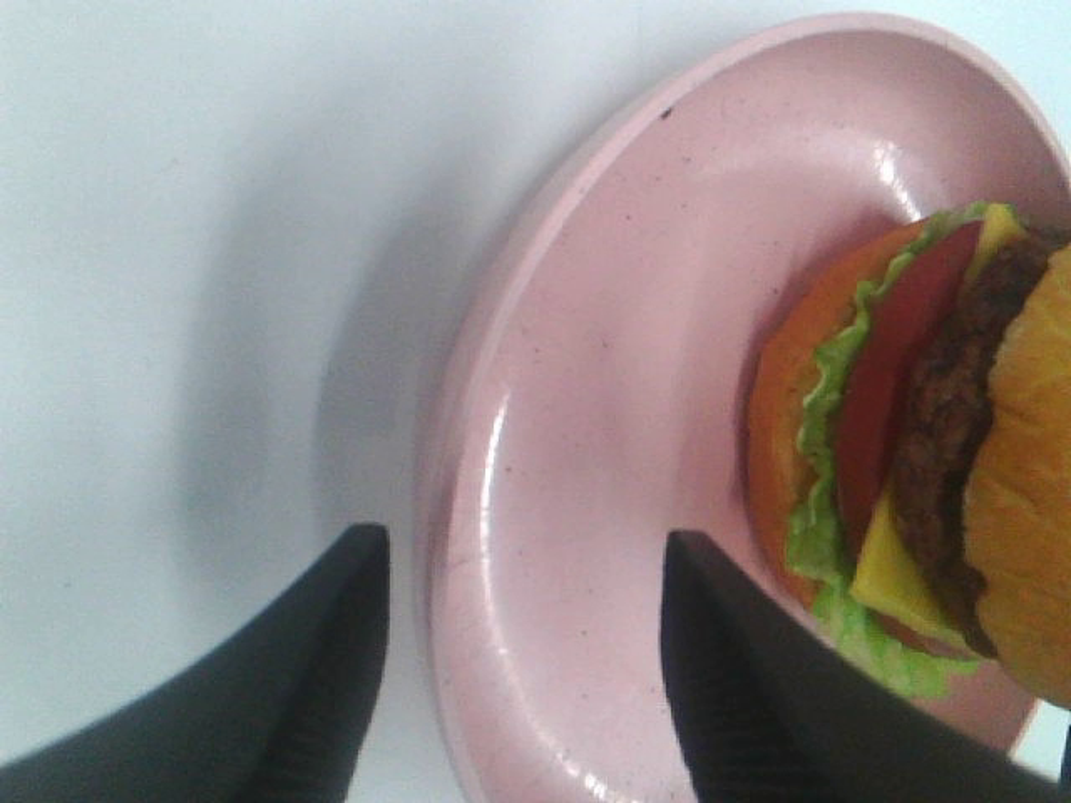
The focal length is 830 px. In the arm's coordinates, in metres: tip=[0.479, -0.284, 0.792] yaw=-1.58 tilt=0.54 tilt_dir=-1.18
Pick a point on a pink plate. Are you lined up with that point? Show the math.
Pink plate: at (569, 501)
Where the gripper would land: (453, 529)
Offset right in the picture ≈ 0.025 m
Offset up in the picture ≈ 0.001 m
Picture right, in the arm's axes = (cos(yaw), sin(yaw)) = (cos(-1.58), sin(-1.58)) = (-0.009, -1.000)
Picture up, in the arm's axes = (-sin(yaw), cos(yaw)) = (1.000, -0.009)
Move = offset right × picture right + offset up × picture up = 0.025 × (-0.009, -1.000) + 0.001 × (1.000, -0.009) = (0.001, -0.025) m
New position = tip + move = (0.479, -0.284) + (0.001, -0.025) = (0.480, -0.309) m
Distance to move = √(0.001² + (-0.025)²) = 0.025 m
Lined up (within 0.02 m)? 0.025 ≥ 0.02, so no
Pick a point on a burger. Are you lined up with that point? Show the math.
Burger: at (937, 454)
Where the gripper would land: (453, 529)
Offset right in the picture ≈ 0.082 m
Offset up in the picture ≈ 0.012 m
Picture right, in the arm's axes = (cos(yaw), sin(yaw)) = (cos(-1.58), sin(-1.58)) = (-0.009, -1.000)
Picture up, in the arm's axes = (-sin(yaw), cos(yaw)) = (1.000, -0.009)
Move = offset right × picture right + offset up × picture up = 0.082 × (-0.009, -1.000) + 0.012 × (1.000, -0.009) = (0.011, -0.082) m
New position = tip + move = (0.479, -0.284) + (0.011, -0.082) = (0.490, -0.366) m
Distance to move = √(0.011² + (-0.082)²) = 0.083 m
Lined up (within 0.02 m)? 0.083 ≥ 0.02, so no
